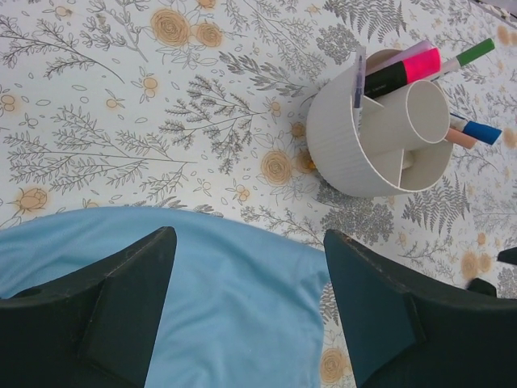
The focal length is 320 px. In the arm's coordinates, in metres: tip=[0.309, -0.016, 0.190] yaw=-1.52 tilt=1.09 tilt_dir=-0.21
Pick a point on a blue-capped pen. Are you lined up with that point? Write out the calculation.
Blue-capped pen: pixel (481, 132)
Spot straight below the gripper: (171, 239)
Offset right in the image ≈ 0.283 m
Offset up in the image ≈ 0.111 m
Image right, in the arm's axes = (cos(yaw), sin(yaw)) = (cos(-1.52), sin(-1.52)) = (0.051, -0.999)
Image up, in the arm's axes = (-sin(yaw), cos(yaw)) = (0.999, 0.051)
Move = offset right × image right + offset up × image up = 0.283 × (0.051, -0.999) + 0.111 × (0.999, 0.051) = (0.125, -0.277) m
New position = tip + move = (0.309, -0.016) + (0.125, -0.277) = (0.434, -0.293) m
Length of the move = √(0.125² + (-0.277)²) = 0.304 m
Lined up (within 0.02 m)? 0.304 ≥ 0.02, so no
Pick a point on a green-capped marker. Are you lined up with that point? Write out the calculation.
Green-capped marker: pixel (472, 52)
Spot straight below the gripper: (171, 239)
Offset right in the image ≈ 0.258 m
Offset up in the image ≈ 0.185 m
Image right, in the arm's axes = (cos(yaw), sin(yaw)) = (cos(-1.52), sin(-1.52)) = (0.051, -0.999)
Image up, in the arm's axes = (-sin(yaw), cos(yaw)) = (0.999, 0.051)
Move = offset right × image right + offset up × image up = 0.258 × (0.051, -0.999) + 0.185 × (0.999, 0.051) = (0.198, -0.248) m
New position = tip + move = (0.309, -0.016) + (0.198, -0.248) = (0.507, -0.264) m
Length of the move = √(0.198² + (-0.248)²) = 0.317 m
Lined up (within 0.02 m)? 0.317 ≥ 0.02, so no
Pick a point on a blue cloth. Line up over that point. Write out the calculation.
Blue cloth: pixel (214, 295)
Spot straight below the gripper: (171, 239)
Offset right in the image ≈ 0.039 m
Offset up in the image ≈ -0.052 m
Image right, in the arm's axes = (cos(yaw), sin(yaw)) = (cos(-1.52), sin(-1.52)) = (0.051, -0.999)
Image up, in the arm's axes = (-sin(yaw), cos(yaw)) = (0.999, 0.051)
Move = offset right × image right + offset up × image up = 0.039 × (0.051, -0.999) + (-0.052) × (0.999, 0.051) = (-0.050, -0.042) m
New position = tip + move = (0.309, -0.016) + (-0.050, -0.042) = (0.259, -0.058) m
Length of the move = √((-0.050)² + (-0.042)²) = 0.065 m
Lined up already (within 0.02 m)? 0.065 ≥ 0.02, so no
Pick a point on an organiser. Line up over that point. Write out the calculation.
Organiser: pixel (346, 145)
Spot straight below the gripper: (171, 239)
Offset right in the image ≈ 0.142 m
Offset up in the image ≈ 0.088 m
Image right, in the arm's axes = (cos(yaw), sin(yaw)) = (cos(-1.52), sin(-1.52)) = (0.051, -0.999)
Image up, in the arm's axes = (-sin(yaw), cos(yaw)) = (0.999, 0.051)
Move = offset right × image right + offset up × image up = 0.142 × (0.051, -0.999) + 0.088 × (0.999, 0.051) = (0.095, -0.137) m
New position = tip + move = (0.309, -0.016) + (0.095, -0.137) = (0.404, -0.153) m
Length of the move = √(0.095² + (-0.137)²) = 0.167 m
Lined up already (within 0.02 m)? 0.167 ≥ 0.02, so no
